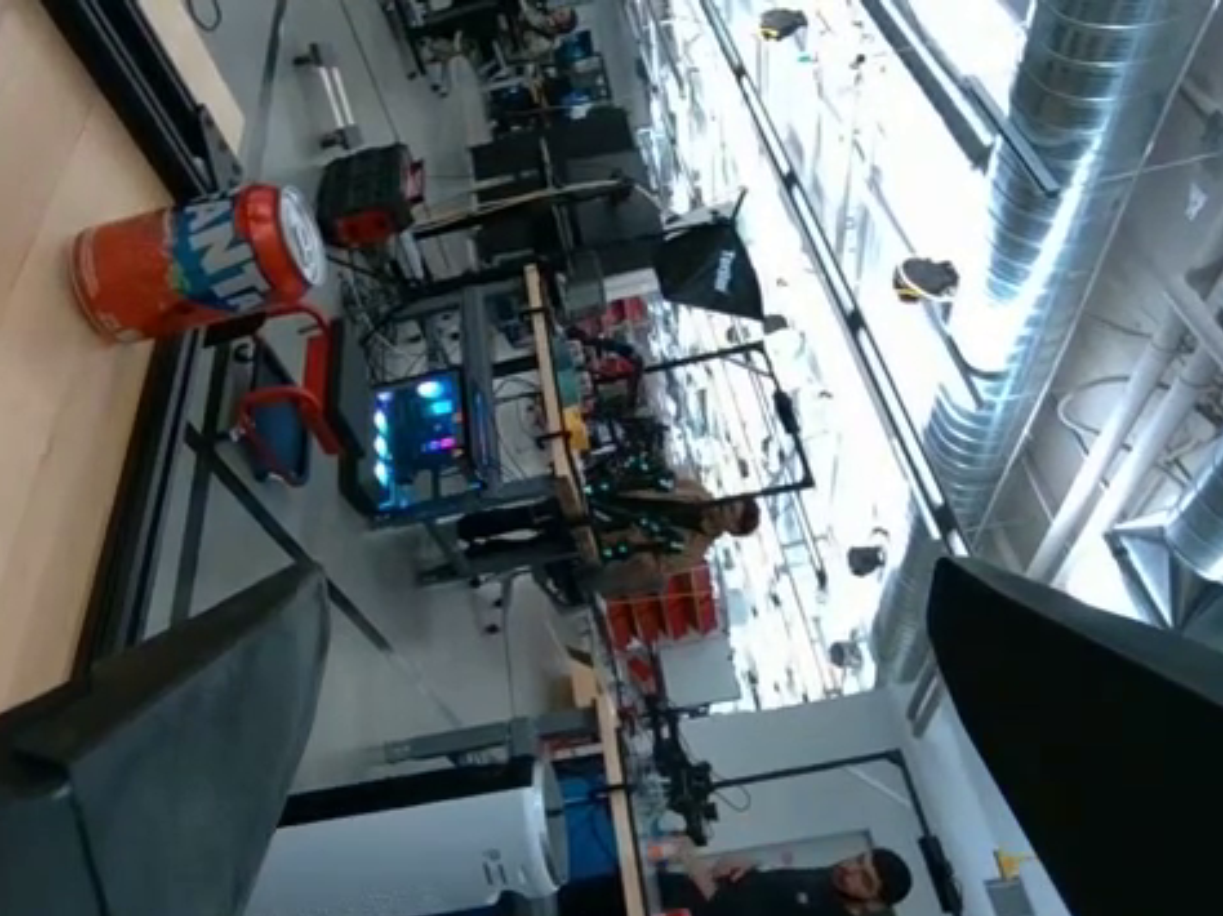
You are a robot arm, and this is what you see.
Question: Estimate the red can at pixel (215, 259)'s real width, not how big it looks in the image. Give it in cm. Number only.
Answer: 6.3

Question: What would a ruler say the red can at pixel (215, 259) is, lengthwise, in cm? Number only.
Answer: 13.3

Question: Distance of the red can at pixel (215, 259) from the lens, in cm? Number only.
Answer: 43.7

